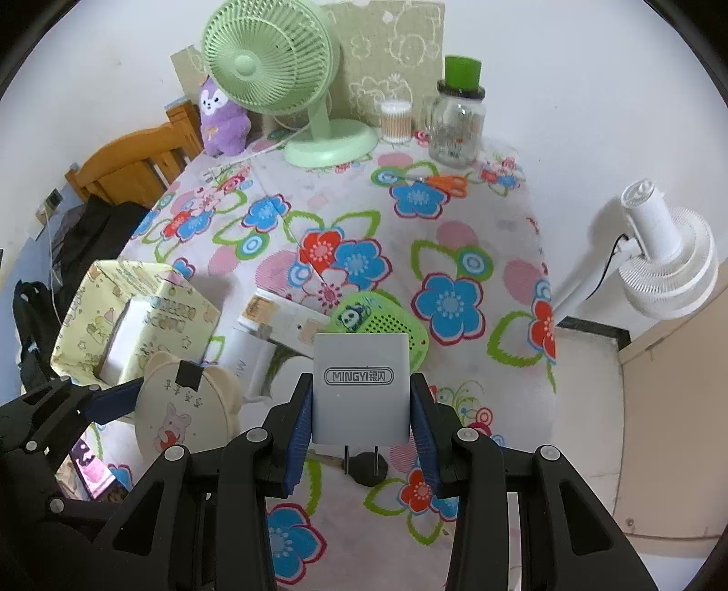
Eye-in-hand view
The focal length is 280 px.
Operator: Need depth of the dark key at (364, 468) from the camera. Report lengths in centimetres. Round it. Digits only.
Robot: 21
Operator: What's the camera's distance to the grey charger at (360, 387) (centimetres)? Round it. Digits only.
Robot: 11
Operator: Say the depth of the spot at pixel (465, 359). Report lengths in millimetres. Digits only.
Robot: 256
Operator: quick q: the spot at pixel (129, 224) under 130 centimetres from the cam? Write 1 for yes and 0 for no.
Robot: 1
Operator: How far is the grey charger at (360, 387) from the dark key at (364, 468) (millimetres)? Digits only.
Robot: 151
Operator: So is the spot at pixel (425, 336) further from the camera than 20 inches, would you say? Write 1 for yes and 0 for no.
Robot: 0
